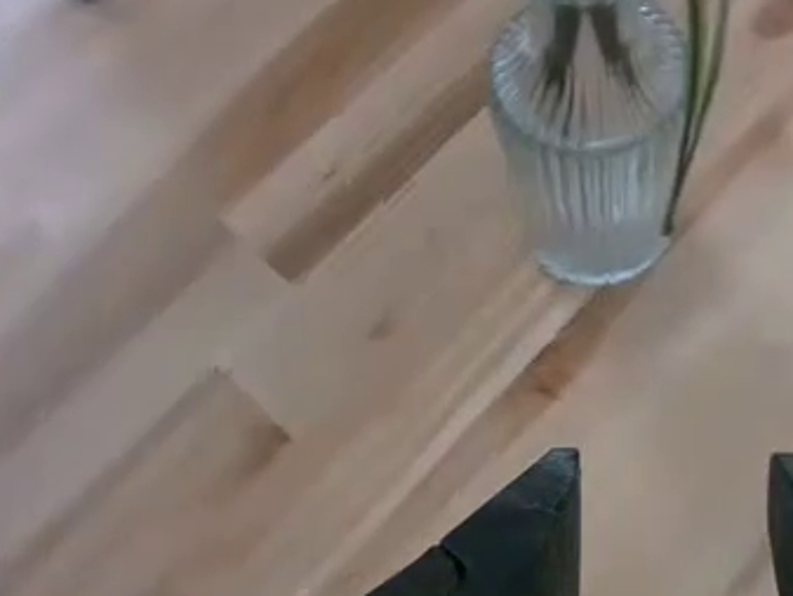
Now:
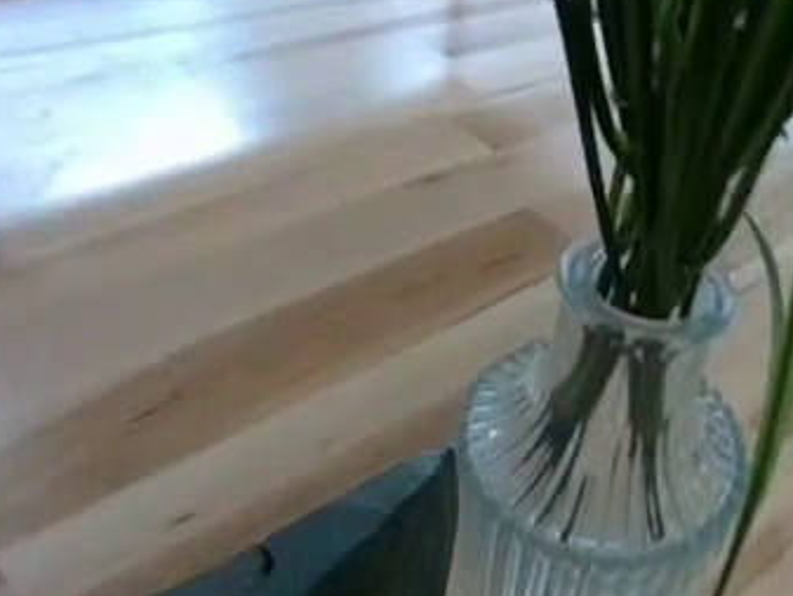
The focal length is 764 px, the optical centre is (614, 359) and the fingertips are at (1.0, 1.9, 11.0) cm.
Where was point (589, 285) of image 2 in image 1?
out of view
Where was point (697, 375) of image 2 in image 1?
[641, 3]
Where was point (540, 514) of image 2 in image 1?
[562, 133]
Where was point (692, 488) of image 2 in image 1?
[659, 85]
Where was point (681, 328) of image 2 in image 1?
out of view
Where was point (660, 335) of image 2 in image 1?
out of view
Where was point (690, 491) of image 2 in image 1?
[658, 87]
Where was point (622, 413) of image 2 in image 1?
[595, 50]
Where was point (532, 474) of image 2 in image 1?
[549, 109]
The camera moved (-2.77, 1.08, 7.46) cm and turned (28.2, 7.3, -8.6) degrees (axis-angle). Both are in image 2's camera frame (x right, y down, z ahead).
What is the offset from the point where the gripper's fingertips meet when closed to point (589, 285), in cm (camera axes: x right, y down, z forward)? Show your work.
Same point in image 1: out of view, so can't triangulate
Depth ≈ 11.9 cm
Right of the camera = (x − centre x) × depth / focal length = (589 − 614) × 11.9 / 764 = -0.4 cm
Down from the camera = (y − centre y) × depth / focal length = (285 − 359) × 11.9 / 764 = -1.2 cm
From the fingertips = (right, down, depth) − fingertips = (-0.4, -1.2, 11.9) − (1.0, 1.9, 11.0) = (-1.4, -3.1, 0.9) cm
Would closing now pinch that exact spot? no
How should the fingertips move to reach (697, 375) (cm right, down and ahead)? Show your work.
Same point in image 1: (641, 3)
Lens distortion: small
Without the rotation = (641, 3) rotated by (-28.2, -7.3, 8.6) degrees = (565, 401)
Disparity in x = 565 − 697 = -132 px
Pixels from centre = 565 − 614 = -49 px
Depth = (focal length × move right − pixels from centre × move ahead) / disparity = (764 × (-2.77) − (-49) × 7.46) / (-132) = (-2116.28 − (-365.54)) / (-132) = -1750.74 / (-132) = 13.3 cm
Right of the camera = (x − centre x) × depth / focal length = (697 − 614) × 13.3 / 764 = 1.4 cm
Down from the camera = (y − centre y) × depth / focal length = (375 − 359) × 13.3 / 764 = 0.3 cm
From the fingertips = (right, down, depth) − fingertips = (1.4, 0.3, 13.3) − (1.0, 1.9, 11.0) = (0.4, -1.6, 2.3) cm
Would closing now pinch that exact spot? no
